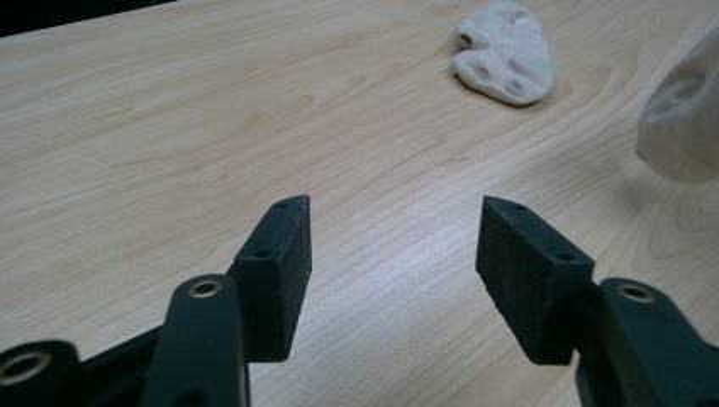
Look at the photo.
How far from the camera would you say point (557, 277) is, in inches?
Its depth is about 2.7 in.
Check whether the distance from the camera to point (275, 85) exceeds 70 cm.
no
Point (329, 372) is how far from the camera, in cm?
That's 15.1 cm.
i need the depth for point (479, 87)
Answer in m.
Somewhere near 0.278 m.
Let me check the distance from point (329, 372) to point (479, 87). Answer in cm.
approx 22.7 cm
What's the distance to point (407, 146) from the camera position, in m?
Depth: 0.242 m.
